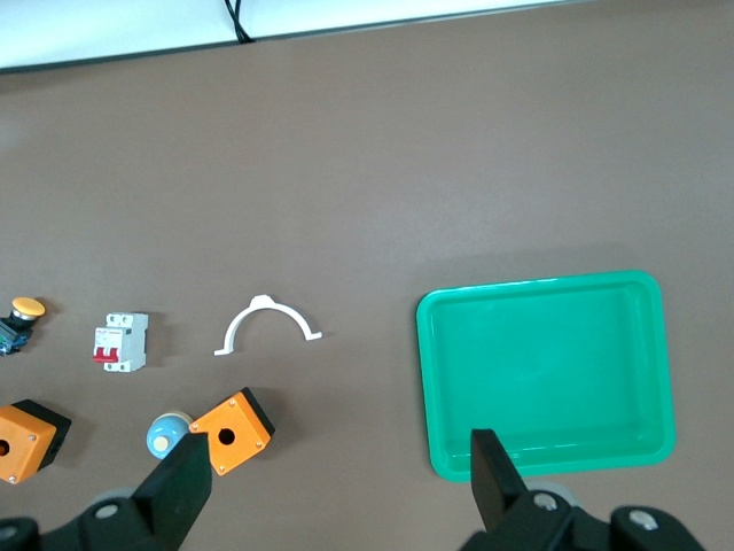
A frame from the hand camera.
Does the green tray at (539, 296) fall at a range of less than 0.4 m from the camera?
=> No
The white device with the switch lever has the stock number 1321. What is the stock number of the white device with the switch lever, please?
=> 1321
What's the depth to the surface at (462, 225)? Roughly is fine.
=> Approximately 0.63 m
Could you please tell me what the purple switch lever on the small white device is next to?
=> The lever on the small white device is red, not purple.
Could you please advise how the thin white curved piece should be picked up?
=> Gently, by its arched middle.
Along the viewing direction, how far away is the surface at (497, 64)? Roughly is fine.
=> Approximately 0.63 m
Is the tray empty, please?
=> Yes, the tray is empty.
